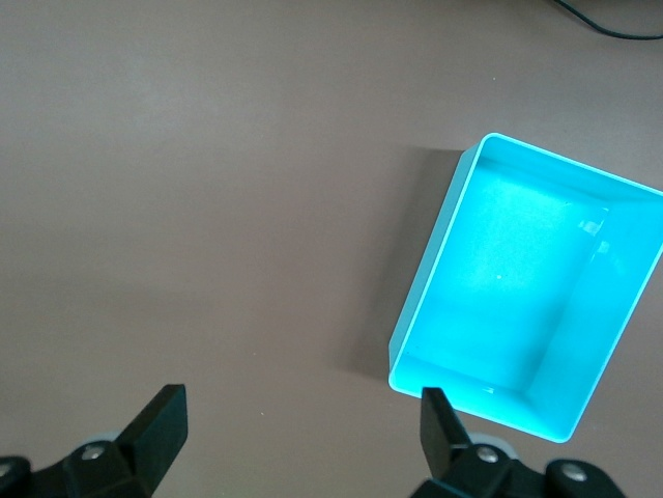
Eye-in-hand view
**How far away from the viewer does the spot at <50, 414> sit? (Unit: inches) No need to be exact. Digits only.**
24

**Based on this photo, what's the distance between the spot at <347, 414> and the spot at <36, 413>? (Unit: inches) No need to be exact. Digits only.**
19

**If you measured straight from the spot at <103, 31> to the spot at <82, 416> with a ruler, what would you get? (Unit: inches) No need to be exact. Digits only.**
22

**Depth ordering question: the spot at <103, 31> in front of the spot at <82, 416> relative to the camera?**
yes

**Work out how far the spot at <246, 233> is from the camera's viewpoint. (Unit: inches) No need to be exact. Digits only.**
22

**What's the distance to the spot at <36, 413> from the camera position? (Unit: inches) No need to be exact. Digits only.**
24

